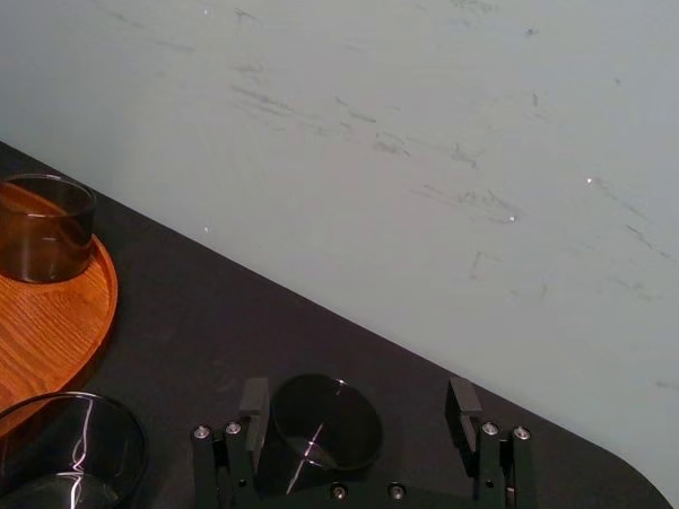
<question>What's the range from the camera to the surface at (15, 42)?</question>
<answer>~18.6in</answer>
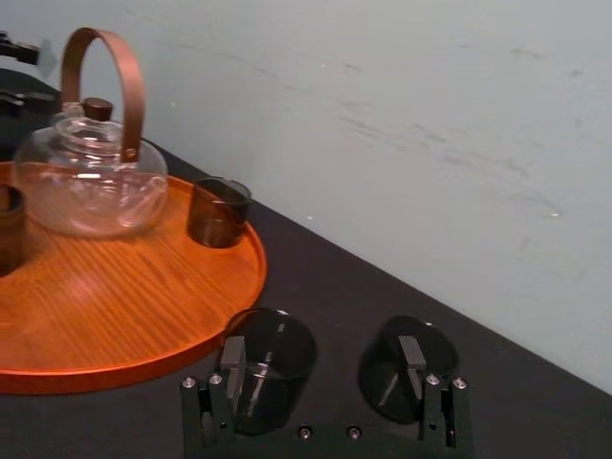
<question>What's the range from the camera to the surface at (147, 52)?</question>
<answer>~24.4in</answer>
